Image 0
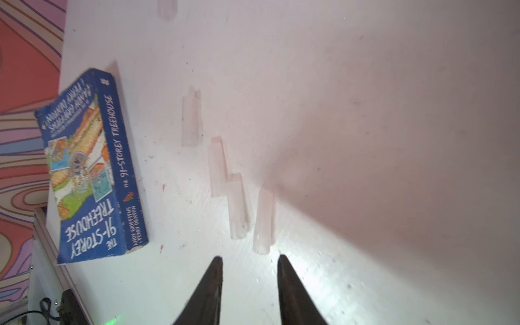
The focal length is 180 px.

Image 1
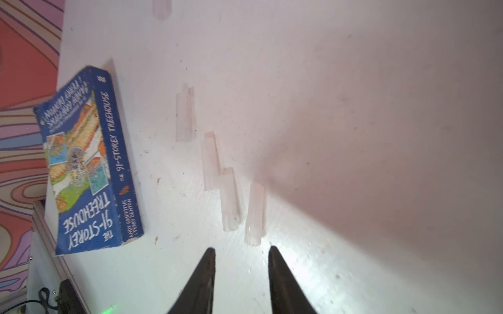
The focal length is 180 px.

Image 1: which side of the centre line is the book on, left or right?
left
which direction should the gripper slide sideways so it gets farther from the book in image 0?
right
